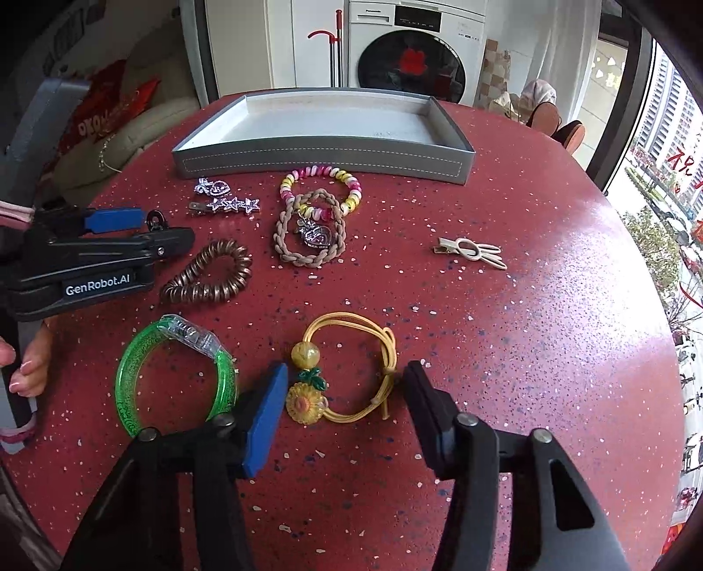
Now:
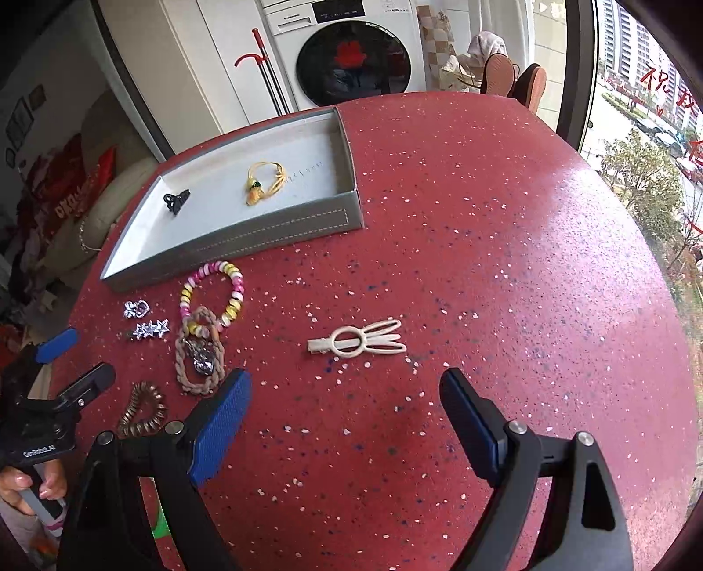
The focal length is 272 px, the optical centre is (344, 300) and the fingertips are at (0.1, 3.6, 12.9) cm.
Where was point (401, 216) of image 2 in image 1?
[487, 187]
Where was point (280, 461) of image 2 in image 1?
[407, 339]
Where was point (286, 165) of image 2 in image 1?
[383, 123]
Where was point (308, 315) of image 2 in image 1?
[427, 225]
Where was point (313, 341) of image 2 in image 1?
[443, 239]
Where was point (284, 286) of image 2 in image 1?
[400, 201]
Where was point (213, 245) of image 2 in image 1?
[323, 148]
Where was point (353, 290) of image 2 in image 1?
[462, 220]
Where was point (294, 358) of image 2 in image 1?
[417, 252]
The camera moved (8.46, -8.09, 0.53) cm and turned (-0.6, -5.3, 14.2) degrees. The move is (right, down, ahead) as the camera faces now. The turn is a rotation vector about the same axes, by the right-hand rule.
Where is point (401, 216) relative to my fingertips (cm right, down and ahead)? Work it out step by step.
Match in image 1: (487, 187)
Lens distortion: too large to triangulate
Depth by eye ≈ 20.3 cm
Right of the camera ≈ 4.5 cm
Down from the camera ≈ -6.6 cm
Offset = (right, down, depth) - fingertips = (4.5, -6.6, 20.3) - (0.1, 3.6, 12.9) = (4.4, -10.2, 7.4) cm
If I closed now, would that point be between the fingertips? no
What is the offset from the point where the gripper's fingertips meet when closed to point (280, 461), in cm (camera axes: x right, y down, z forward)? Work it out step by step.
Match in image 1: (407, 339)
Lens distortion: too large to triangulate
Depth by eye ≈ 12.9 cm
Right of the camera ≈ -3.5 cm
Down from the camera ≈ 9.0 cm
Offset = (right, down, depth) - fingertips = (-3.5, 9.0, 12.9) - (0.1, 3.6, 12.9) = (-3.6, 5.4, 0.0) cm
If I closed now, would that point be between the fingertips? no
